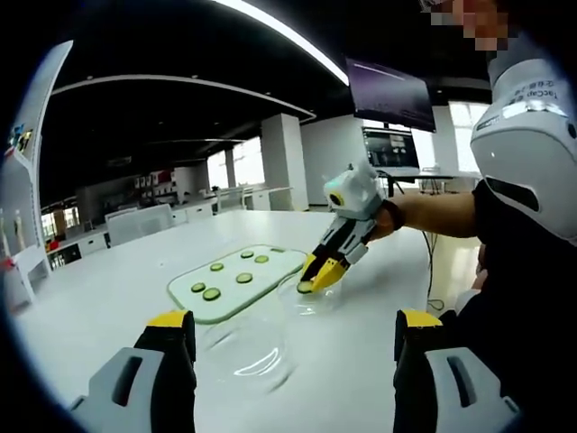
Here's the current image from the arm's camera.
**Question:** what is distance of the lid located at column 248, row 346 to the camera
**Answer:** 18.7 centimetres.

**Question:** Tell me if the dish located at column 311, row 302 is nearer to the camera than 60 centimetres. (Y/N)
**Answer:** Y.

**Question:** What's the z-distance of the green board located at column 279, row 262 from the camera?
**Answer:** 40.7 centimetres.

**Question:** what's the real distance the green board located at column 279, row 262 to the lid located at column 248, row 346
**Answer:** 22.9 centimetres.

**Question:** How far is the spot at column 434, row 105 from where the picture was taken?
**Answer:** 301.5 centimetres.

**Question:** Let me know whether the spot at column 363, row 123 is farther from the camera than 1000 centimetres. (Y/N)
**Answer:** N.

